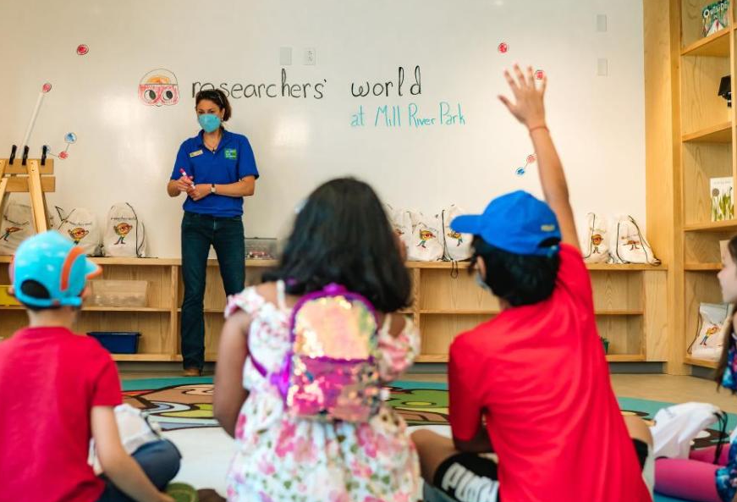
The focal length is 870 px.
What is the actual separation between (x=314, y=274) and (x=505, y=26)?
4581 mm

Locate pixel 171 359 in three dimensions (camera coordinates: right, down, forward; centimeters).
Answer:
(-117, 64, 514)

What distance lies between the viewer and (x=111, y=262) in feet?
16.3

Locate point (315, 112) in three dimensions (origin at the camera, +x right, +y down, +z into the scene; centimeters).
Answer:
(-34, -89, 559)

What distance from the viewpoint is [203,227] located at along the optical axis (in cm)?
493

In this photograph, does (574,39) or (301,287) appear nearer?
(301,287)

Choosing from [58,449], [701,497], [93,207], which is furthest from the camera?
[93,207]

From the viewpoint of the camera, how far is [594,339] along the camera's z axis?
173 centimetres

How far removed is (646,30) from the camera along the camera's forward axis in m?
5.90

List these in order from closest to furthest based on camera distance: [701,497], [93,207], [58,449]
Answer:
[58,449], [701,497], [93,207]

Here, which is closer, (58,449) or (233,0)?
(58,449)

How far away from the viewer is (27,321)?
5199 millimetres

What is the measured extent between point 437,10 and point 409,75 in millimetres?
480

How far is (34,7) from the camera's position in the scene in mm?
5336

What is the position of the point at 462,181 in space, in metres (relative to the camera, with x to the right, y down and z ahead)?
(0.61, -0.45, 5.70)

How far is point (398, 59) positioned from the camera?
18.7 ft

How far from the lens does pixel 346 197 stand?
1.61m

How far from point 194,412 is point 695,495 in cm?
197

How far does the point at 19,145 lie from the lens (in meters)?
5.27

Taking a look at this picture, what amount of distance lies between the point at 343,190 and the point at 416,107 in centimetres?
416

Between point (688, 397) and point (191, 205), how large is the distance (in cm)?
281

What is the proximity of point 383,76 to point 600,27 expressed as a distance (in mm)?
1506

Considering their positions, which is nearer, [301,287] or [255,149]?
[301,287]
